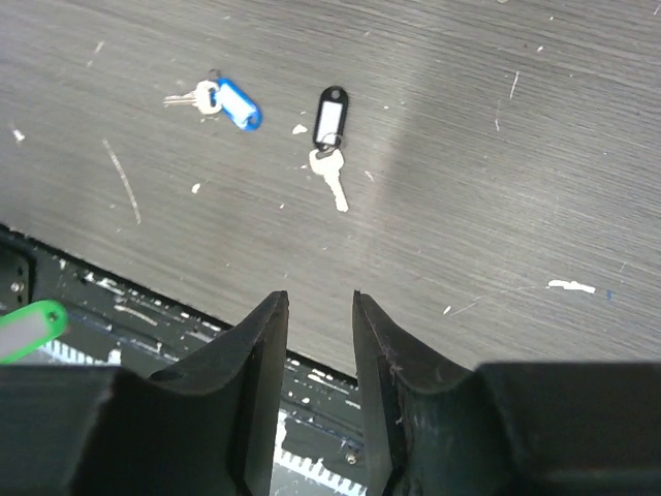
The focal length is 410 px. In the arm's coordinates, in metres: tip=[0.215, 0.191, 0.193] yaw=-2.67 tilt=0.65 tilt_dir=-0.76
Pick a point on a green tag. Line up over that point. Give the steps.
Green tag: pixel (28, 328)
Where the gripper would land: (380, 217)
Offset right in the image ≈ -0.137 m
Offset up in the image ≈ -0.025 m
Image right, in the arm's axes = (cos(yaw), sin(yaw)) = (cos(-2.67), sin(-2.67)) = (-0.891, -0.454)
Image up, in the arm's axes = (-sin(yaw), cos(yaw)) = (0.454, -0.891)
Move = offset right · image right + offset up · image up = -0.137 · (-0.891, -0.454) + (-0.025) · (0.454, -0.891) = (0.111, 0.084) m
Target = tip + move = (0.215, 0.191) + (0.111, 0.084) = (0.326, 0.275) m
Distance to move = √(0.111² + 0.084²) = 0.139 m
Lined up already (within 0.02 m)? 0.139 ≥ 0.02, so no
